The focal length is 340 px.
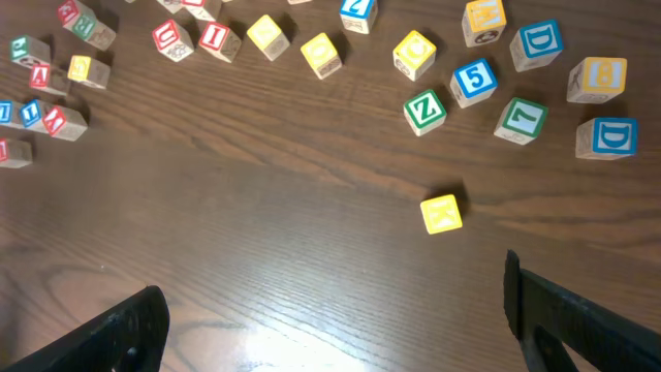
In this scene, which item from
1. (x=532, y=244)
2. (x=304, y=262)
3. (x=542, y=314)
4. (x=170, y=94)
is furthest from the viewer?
(x=170, y=94)

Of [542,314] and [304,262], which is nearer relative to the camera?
[542,314]

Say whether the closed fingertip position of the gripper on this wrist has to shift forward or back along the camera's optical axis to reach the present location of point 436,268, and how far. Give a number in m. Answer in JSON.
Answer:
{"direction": "forward", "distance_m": 0.234}

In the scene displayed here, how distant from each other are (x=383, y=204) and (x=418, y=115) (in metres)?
0.095

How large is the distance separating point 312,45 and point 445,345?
325 mm

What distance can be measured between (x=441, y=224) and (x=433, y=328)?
0.348ft

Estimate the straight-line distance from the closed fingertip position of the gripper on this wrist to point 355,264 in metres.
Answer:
0.259

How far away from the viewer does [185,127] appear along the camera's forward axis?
408 mm

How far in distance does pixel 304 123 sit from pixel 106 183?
0.897 feet

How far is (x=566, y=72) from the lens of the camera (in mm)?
315

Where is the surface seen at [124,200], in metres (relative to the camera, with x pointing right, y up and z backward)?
(-0.257, -0.021, -0.421)

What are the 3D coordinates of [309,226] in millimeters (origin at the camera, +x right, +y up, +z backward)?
(-19, -46, -362)

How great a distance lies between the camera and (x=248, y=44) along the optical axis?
39.7 cm

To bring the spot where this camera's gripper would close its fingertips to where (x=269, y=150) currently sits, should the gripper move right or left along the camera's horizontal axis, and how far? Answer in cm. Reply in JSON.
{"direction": "left", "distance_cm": 6.6}

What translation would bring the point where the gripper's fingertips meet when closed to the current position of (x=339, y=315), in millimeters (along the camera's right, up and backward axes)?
(13, -101, -252)

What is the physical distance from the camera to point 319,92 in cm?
37.1

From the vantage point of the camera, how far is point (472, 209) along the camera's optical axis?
0.325m

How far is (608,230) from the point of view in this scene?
29.7 cm

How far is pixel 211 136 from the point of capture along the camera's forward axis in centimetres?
39.9

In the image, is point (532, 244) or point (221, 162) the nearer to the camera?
point (532, 244)

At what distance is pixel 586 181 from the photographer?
0.997 ft

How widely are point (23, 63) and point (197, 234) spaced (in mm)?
351

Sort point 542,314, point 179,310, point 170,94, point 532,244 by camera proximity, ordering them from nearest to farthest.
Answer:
point 542,314 < point 532,244 < point 179,310 < point 170,94

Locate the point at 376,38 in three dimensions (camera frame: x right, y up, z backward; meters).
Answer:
(0.053, 0.157, -0.361)

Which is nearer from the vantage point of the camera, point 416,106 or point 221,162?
point 416,106

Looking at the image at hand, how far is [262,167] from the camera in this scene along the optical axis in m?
0.380

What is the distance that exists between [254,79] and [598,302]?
1.342ft
